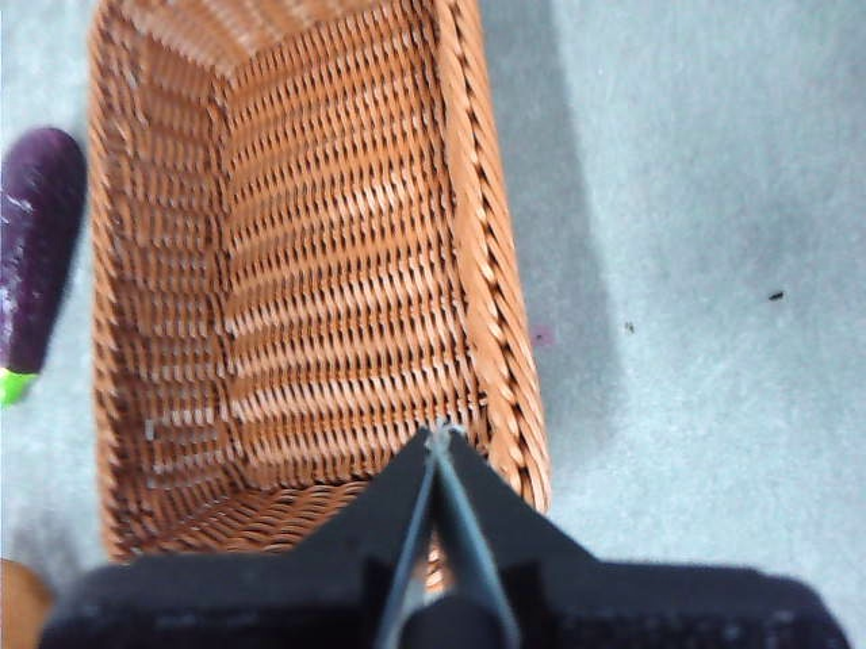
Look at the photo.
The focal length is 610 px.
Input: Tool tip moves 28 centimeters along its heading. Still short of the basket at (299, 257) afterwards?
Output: No.
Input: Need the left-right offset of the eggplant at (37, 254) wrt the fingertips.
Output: 23.5 centimeters to the left.
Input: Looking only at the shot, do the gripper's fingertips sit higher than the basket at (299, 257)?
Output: No.
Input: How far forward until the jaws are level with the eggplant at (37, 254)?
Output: 23.0 centimeters.
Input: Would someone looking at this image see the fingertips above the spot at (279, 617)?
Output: Yes.
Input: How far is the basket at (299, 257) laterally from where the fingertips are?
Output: 7.0 centimeters to the left.
